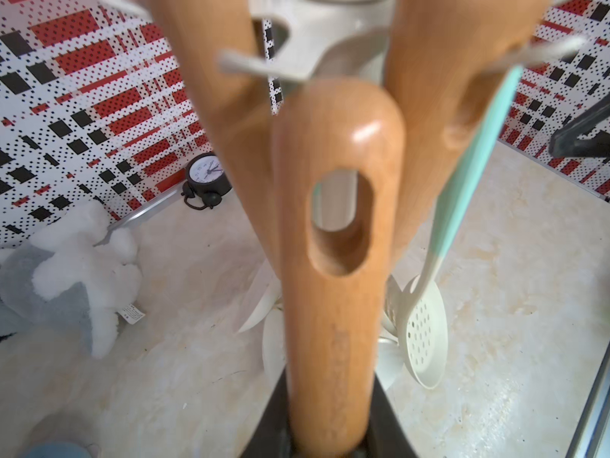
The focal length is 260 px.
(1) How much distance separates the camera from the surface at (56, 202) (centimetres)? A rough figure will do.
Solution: 48 cm from the camera.
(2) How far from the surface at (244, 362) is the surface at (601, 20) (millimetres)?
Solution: It comes to 813 mm.
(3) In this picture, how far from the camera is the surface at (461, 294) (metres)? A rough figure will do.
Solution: It's roughly 0.42 m from the lens.
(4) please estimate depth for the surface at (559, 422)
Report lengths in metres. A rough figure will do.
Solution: The depth is 0.32 m.
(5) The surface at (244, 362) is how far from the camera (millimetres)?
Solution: It's roughly 392 mm from the lens.
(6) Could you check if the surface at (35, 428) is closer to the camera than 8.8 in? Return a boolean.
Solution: False
